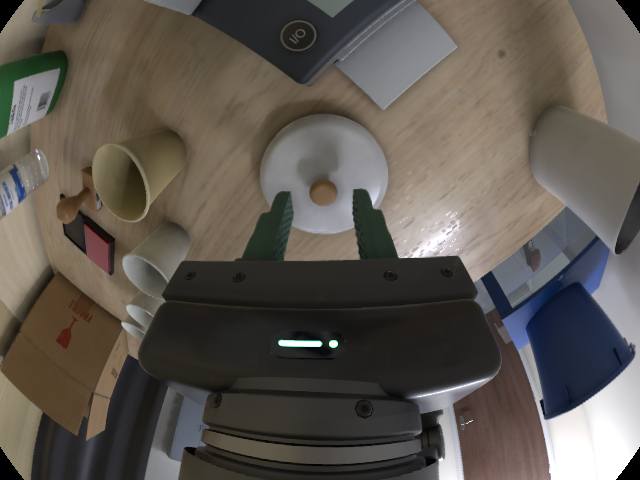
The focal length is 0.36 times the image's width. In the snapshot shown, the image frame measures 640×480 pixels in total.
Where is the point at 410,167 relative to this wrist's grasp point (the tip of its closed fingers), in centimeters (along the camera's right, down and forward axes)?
(8.1, -4.0, 3.1)

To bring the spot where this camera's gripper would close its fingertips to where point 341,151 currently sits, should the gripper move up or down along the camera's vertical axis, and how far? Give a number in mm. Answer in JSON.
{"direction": "up", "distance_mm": 40}

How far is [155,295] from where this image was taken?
21.4 cm

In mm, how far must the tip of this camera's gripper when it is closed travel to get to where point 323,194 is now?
8

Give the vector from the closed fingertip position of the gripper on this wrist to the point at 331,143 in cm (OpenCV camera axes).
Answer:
(0.7, -4.5, 0.0)

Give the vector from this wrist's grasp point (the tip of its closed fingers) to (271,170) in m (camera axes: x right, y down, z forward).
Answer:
(-0.041, -0.029, 0.016)

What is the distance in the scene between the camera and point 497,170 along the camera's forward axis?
184 mm

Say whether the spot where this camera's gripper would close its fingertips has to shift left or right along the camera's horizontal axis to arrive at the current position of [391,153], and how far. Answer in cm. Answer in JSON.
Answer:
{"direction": "right", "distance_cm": 6.1}

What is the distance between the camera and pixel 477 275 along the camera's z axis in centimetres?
28.0

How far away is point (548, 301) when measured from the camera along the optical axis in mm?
336

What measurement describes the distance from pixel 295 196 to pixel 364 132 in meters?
0.08

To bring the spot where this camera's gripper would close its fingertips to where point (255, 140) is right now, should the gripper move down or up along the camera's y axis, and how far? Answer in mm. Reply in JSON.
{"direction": "up", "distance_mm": 60}

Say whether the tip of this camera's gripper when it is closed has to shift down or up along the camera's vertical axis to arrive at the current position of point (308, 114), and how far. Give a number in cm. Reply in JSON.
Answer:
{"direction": "up", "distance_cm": 7.6}

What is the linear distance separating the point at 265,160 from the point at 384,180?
9.9 cm

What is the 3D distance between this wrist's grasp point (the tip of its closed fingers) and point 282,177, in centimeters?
4.4

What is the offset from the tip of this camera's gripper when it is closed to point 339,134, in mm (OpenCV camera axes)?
(13, -51, -4)

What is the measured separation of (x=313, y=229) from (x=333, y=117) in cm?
10.2

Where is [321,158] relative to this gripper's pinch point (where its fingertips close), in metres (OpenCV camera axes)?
(-0.001, -0.035, 0.006)

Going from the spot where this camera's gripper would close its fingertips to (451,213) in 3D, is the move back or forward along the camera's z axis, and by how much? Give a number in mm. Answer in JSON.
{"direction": "forward", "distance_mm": 59}

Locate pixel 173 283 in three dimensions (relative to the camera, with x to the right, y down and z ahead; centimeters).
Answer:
(-5.4, 1.6, 7.2)
